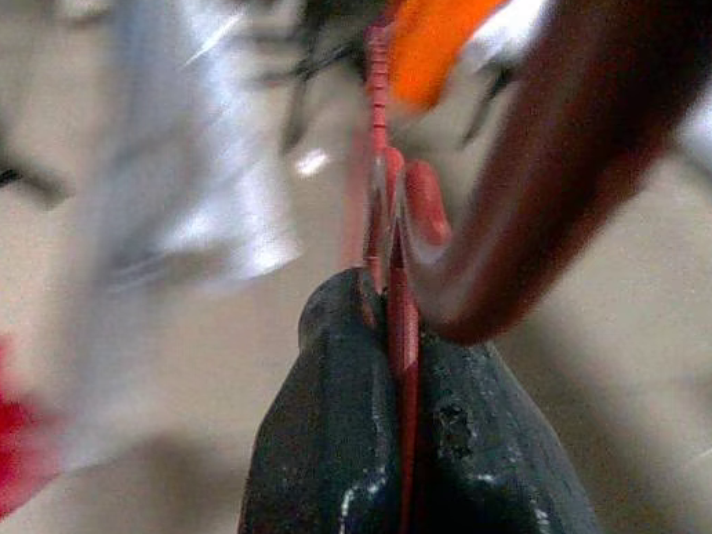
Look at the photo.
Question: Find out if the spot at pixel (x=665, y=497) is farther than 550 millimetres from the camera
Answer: Yes.

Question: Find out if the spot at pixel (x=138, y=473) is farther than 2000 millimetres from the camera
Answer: No.

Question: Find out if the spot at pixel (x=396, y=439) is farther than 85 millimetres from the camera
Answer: No.

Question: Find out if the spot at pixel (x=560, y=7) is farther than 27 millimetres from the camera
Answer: Yes.

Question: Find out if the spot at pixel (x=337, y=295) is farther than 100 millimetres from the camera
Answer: No.

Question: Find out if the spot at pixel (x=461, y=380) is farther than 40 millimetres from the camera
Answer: Yes.

